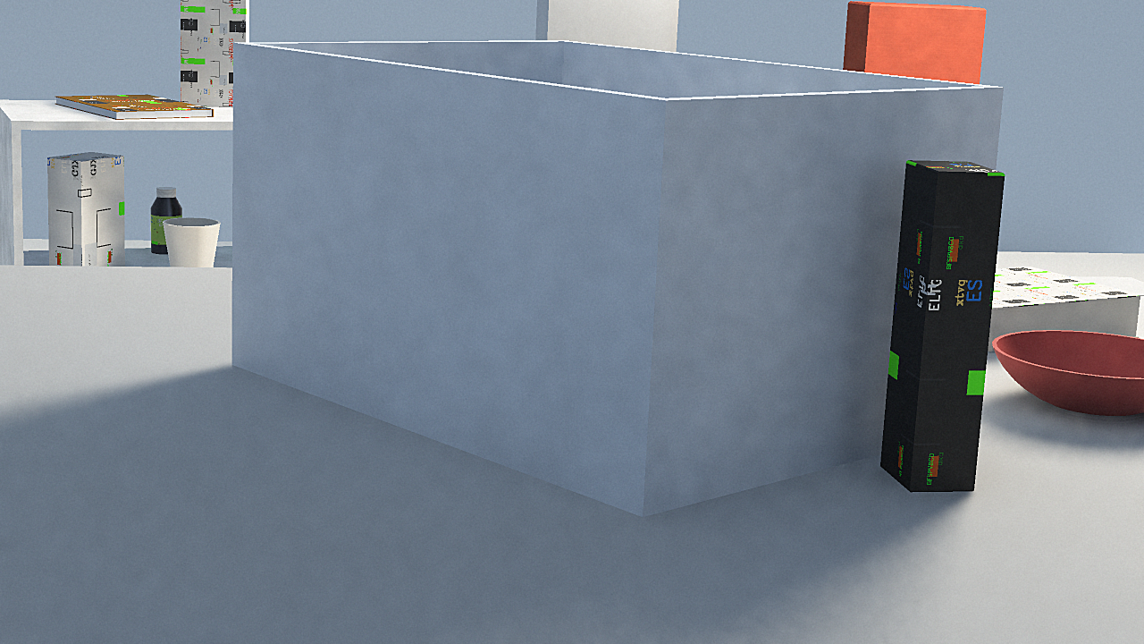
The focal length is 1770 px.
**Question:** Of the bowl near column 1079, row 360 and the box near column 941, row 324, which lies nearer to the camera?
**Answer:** The box.

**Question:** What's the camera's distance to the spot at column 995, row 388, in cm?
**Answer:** Roughly 125.2 cm.

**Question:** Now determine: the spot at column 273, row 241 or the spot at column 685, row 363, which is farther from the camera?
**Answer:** The spot at column 273, row 241.

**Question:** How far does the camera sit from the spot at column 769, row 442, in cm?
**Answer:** Roughly 99.9 cm.

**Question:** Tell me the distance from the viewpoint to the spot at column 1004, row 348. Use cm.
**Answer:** Roughly 124.8 cm.

